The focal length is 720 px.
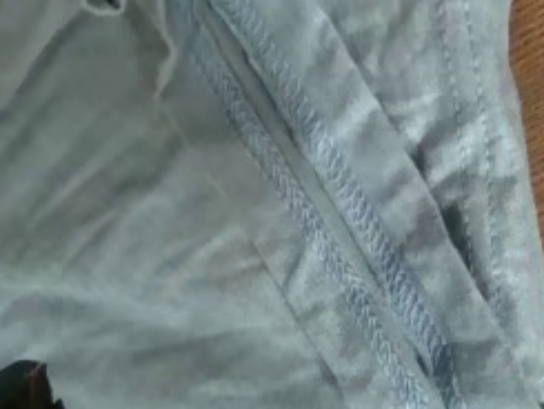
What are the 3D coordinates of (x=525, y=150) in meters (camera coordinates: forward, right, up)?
(0.163, 0.059, 0.013)

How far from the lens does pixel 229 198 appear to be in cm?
18.6

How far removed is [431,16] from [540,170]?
46 millimetres

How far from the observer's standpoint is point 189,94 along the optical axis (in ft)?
0.592

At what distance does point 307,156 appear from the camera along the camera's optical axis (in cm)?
17.8

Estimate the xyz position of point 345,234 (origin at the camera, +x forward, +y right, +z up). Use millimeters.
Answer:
(182, 19, -7)

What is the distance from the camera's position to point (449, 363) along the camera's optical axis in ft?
0.564

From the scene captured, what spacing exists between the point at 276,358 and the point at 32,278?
0.070 metres

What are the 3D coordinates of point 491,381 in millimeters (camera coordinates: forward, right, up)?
(168, 52, -41)

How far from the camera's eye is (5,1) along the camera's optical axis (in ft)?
0.604

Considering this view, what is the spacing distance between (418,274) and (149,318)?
7.4 centimetres

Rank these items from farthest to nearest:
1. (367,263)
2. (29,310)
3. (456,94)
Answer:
(29,310) > (367,263) > (456,94)

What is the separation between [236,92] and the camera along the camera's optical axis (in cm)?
17.8

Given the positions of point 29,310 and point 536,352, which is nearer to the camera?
point 536,352

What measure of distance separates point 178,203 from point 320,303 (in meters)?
0.045

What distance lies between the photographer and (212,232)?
0.190 m

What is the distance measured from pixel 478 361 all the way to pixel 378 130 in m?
0.059

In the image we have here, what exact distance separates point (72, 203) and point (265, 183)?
53mm

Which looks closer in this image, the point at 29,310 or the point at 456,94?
the point at 456,94

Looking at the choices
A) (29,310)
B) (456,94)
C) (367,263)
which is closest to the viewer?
(456,94)

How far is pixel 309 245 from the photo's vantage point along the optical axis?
0.185 metres

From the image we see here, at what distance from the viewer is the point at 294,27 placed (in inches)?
6.67
